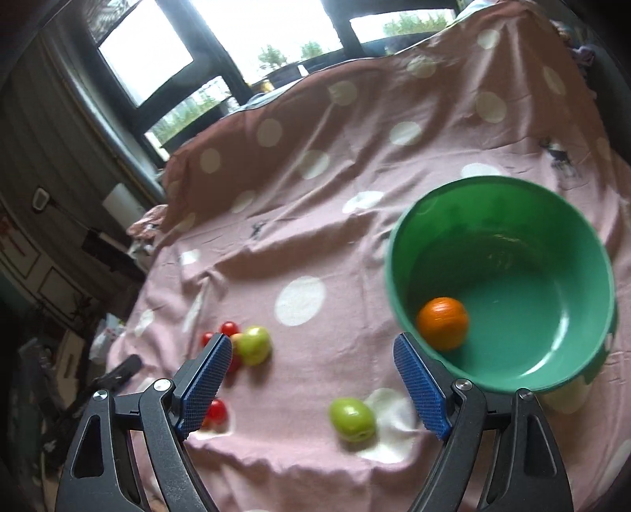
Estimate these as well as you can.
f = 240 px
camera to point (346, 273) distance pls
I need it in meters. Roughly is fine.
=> 0.28 meters
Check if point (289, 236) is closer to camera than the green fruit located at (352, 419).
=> no
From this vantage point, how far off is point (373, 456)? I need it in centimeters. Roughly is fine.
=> 14 centimeters
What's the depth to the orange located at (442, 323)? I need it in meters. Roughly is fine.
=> 0.16 meters
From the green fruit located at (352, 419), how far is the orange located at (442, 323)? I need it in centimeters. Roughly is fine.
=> 10 centimeters
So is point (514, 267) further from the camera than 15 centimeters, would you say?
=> yes
